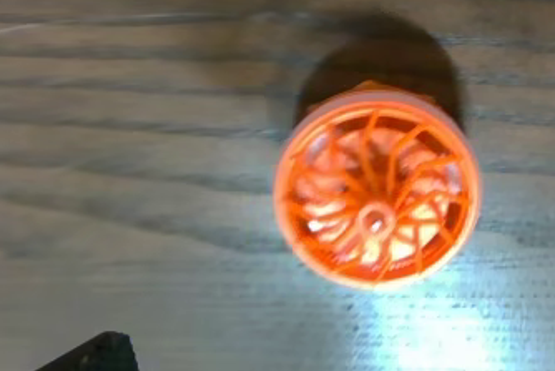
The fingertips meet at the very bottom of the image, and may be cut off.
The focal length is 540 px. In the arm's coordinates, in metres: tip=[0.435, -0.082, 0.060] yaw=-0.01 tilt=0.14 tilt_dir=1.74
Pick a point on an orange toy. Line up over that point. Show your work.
Orange toy: pixel (376, 193)
Spot straight below the gripper: (350, 251)
Offset right in the image ≈ 0.006 m
Offset up in the image ≈ 0.016 m
Image right, in the arm's axes = (cos(yaw), sin(yaw)) = (cos(-0.01), sin(-0.01)) = (1.000, -0.010)
Image up, in the arm's axes = (-sin(yaw), cos(yaw)) = (0.010, 1.000)
Move = offset right × image right + offset up × image up = 0.006 × (1.000, -0.010) + 0.016 × (0.010, 1.000) = (0.006, 0.016) m
New position = tip + move = (0.435, -0.082) + (0.006, 0.016) = (0.441, -0.066) m
Length of the move = √(0.006² + 0.016²) = 0.017 m
Lined up to begin with (within 0.02 m)? 0.017 < 0.02, so yes
